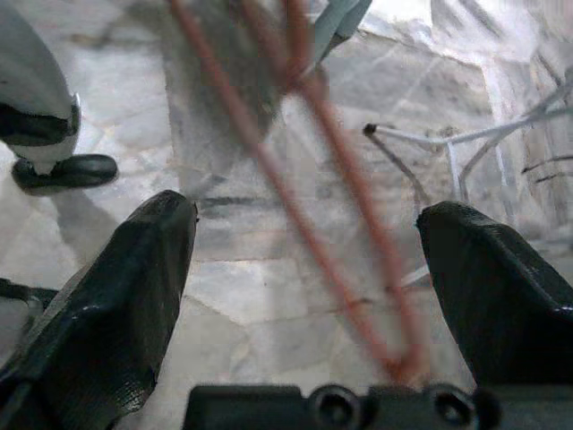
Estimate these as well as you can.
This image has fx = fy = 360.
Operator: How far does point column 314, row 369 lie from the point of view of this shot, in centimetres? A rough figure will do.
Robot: 83 cm
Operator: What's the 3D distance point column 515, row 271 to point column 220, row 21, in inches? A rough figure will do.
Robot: 40 in
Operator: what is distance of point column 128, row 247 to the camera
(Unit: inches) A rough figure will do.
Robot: 3 in
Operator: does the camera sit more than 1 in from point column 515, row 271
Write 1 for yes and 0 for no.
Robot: 1
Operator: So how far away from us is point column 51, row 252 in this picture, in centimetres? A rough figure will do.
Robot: 68 cm
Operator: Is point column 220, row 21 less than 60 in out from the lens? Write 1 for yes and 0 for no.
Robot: 1
